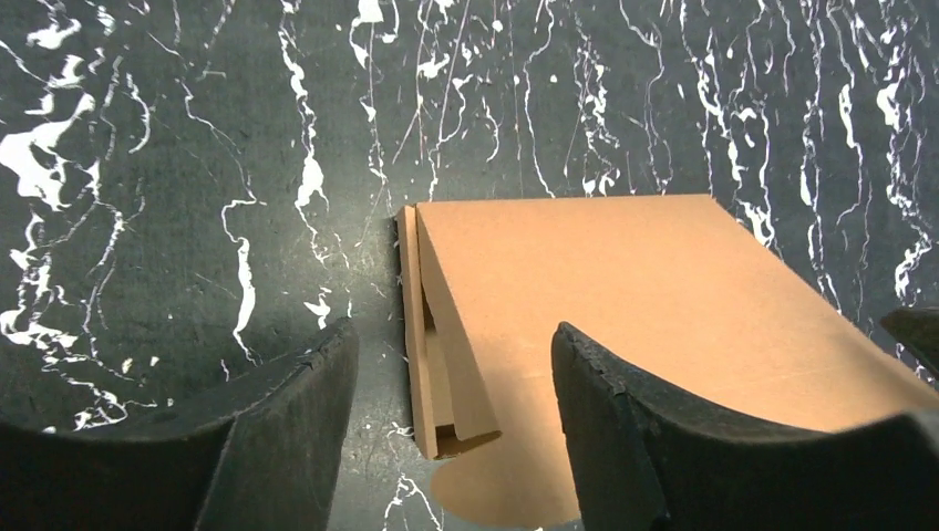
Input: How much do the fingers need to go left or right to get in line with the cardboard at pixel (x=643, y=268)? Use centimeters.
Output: 9.3 right
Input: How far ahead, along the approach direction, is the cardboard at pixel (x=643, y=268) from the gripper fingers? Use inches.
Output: 2.7
